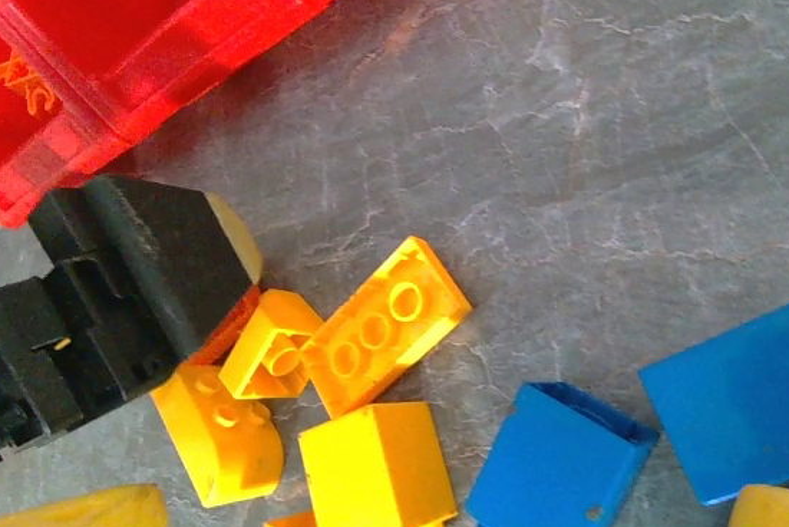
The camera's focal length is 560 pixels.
**Question:** To crop the blue brick @ (567, 455) out of this picture while leaving the yellow cube @ (382, 498) in, which edge, left or right, should the crop come from?
**Answer:** Right

**Question:** Drawing a vertical line through the yellow cube @ (382, 498), how many of the blue brick @ (567, 455) and the yellow cube @ (382, 498) lie strictly to its right in the picture: none or one?
**Answer:** One

